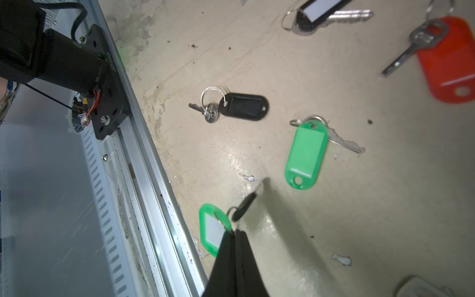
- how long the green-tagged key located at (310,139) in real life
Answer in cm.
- 4.9 cm
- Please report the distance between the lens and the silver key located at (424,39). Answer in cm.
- 9.9 cm
